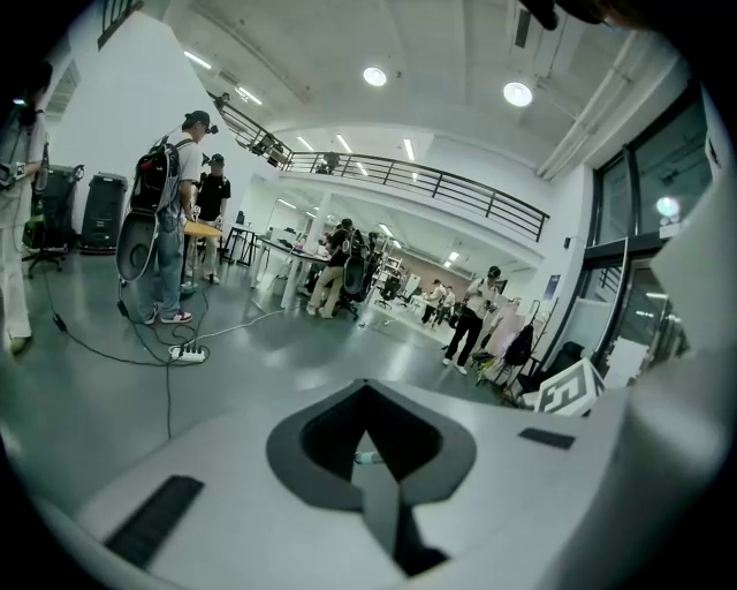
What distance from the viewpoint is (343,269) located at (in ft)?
7.54

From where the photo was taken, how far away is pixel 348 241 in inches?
87.62

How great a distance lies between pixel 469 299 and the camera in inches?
94.98
